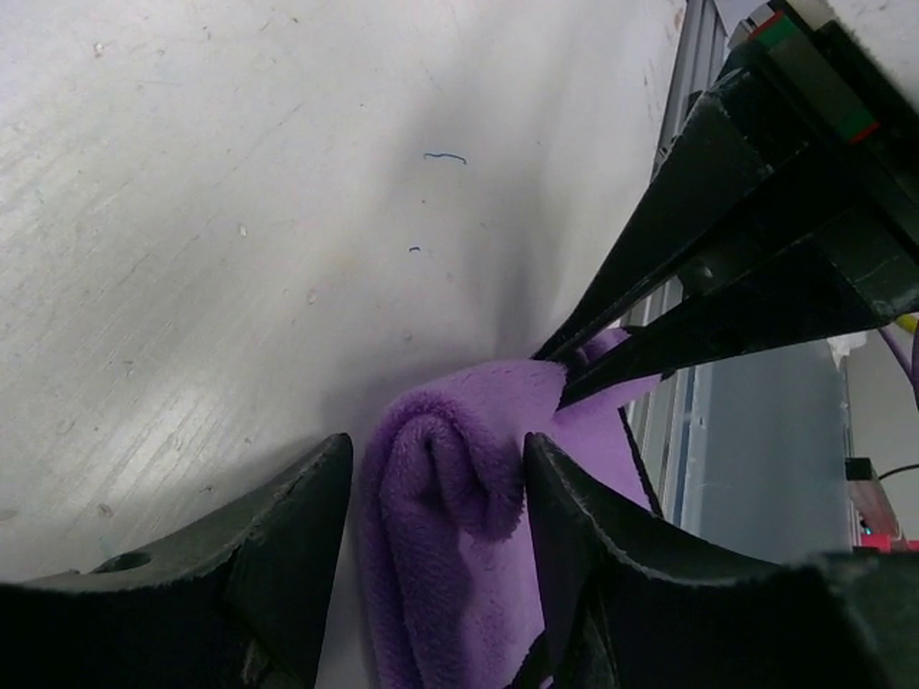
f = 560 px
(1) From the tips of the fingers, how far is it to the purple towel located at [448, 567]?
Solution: 3.2 centimeters, roughly.
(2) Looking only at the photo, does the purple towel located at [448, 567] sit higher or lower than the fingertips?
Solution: The purple towel located at [448, 567] is lower in the photo.
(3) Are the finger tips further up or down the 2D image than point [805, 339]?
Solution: The finger tips are further down in the 2D image.
